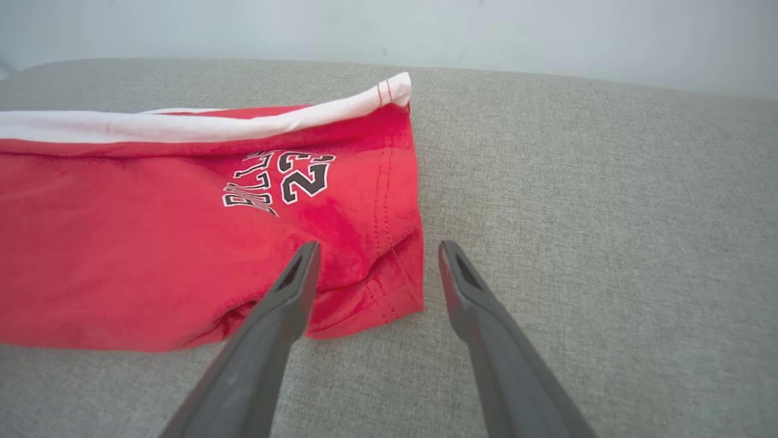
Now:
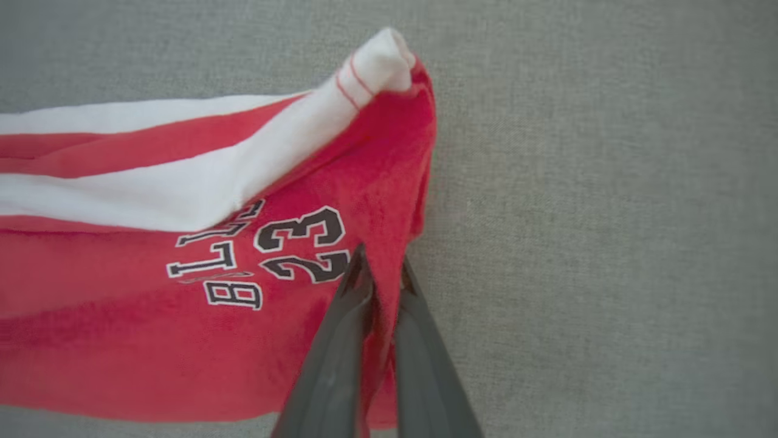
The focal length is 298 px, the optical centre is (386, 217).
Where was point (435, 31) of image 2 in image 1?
[645, 321]
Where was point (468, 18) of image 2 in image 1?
[679, 304]
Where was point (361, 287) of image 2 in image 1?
on the gripper
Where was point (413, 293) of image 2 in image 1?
on the gripper
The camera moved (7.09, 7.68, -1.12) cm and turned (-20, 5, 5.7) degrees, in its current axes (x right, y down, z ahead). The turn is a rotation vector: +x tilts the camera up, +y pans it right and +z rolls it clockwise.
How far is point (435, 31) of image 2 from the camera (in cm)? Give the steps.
Match in image 1: (645, 321)
Lens distortion: too large to triangulate
Depth by eye ~ 14.0 cm
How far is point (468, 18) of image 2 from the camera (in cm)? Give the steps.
Match in image 1: (679, 304)
Lens distortion: too large to triangulate
Depth by eye ~ 14.1 cm
